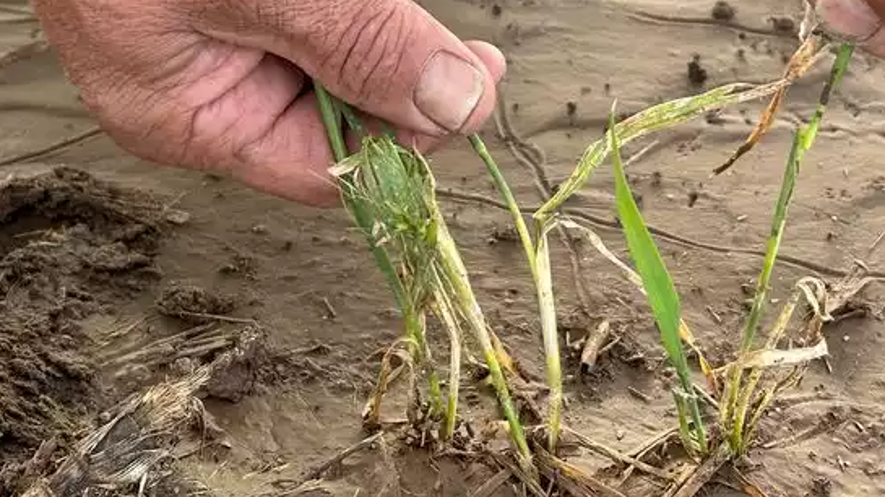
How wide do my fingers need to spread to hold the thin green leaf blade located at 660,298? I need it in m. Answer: About 0.007 m.
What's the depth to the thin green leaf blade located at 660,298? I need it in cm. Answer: About 41.1 cm.
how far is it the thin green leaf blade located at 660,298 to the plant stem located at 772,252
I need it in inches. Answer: About 1.7 in.
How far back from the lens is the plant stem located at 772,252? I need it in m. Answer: About 0.441 m.
